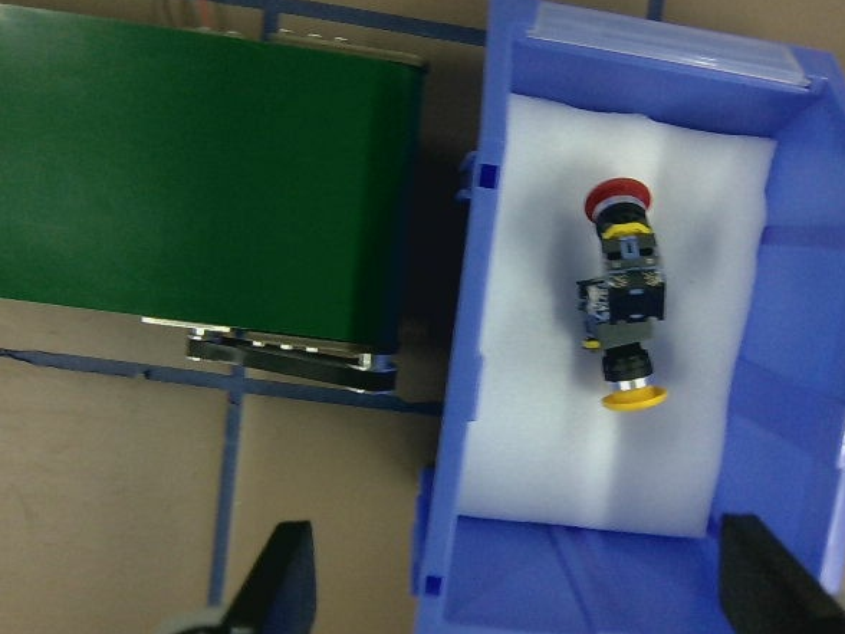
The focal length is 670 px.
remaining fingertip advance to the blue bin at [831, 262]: 19.4 centimetres.
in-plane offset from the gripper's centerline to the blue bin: 17.8 centimetres to the right / 5.4 centimetres up.
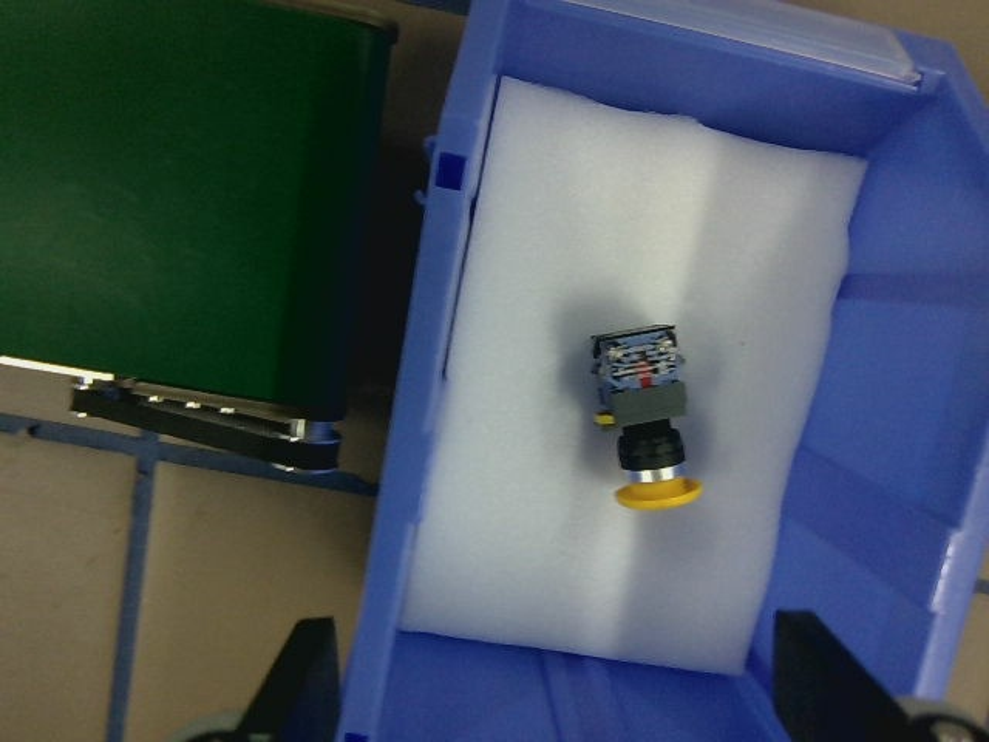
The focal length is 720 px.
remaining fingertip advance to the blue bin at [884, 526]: 11.7 centimetres.
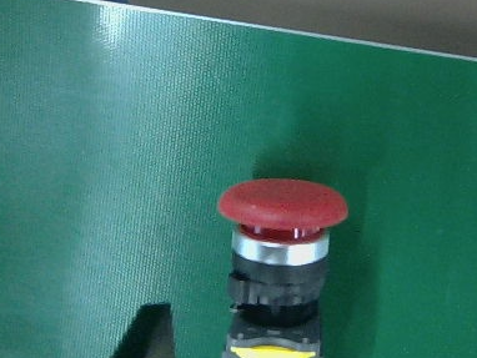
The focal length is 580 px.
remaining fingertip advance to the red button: 1.9 centimetres.
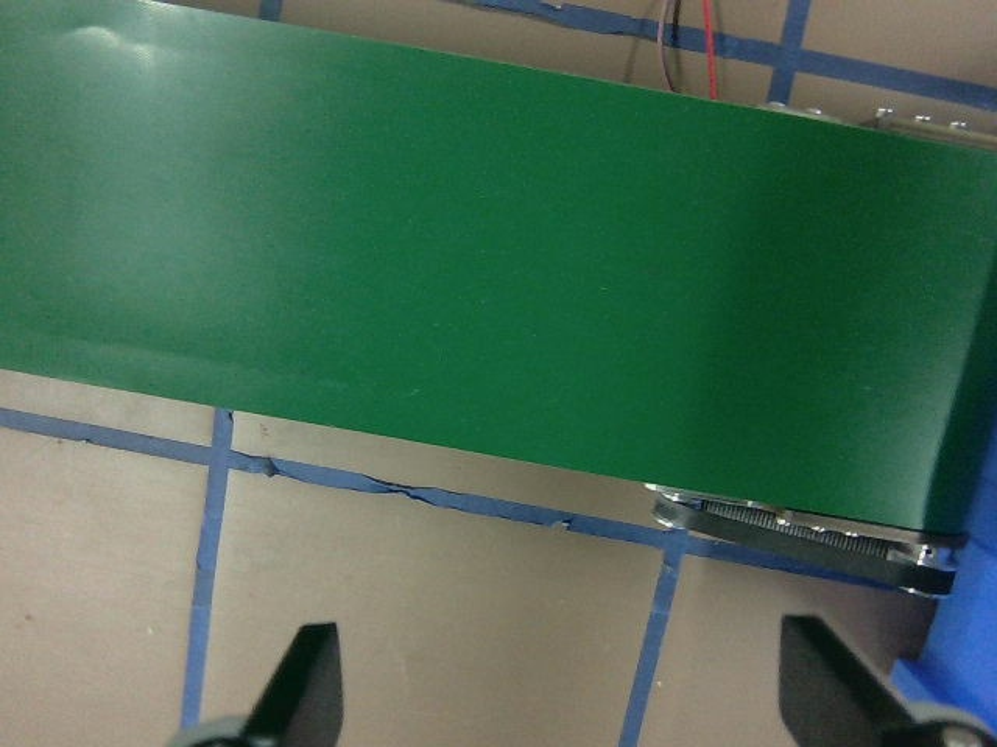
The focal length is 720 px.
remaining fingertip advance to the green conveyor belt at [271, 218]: 13.1 centimetres.
